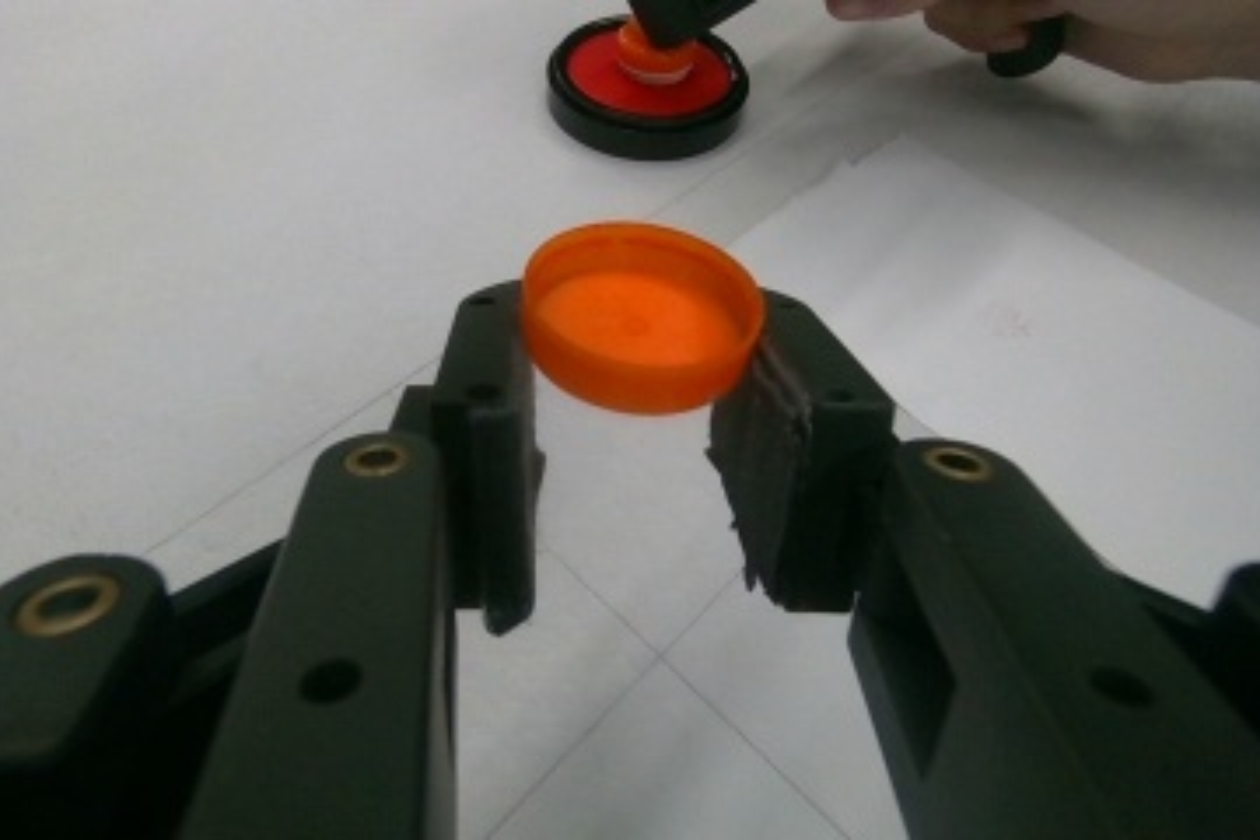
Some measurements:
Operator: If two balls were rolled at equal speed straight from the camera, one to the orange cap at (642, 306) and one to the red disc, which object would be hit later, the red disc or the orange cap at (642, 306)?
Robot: the red disc
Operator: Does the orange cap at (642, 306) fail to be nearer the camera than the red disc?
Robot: no
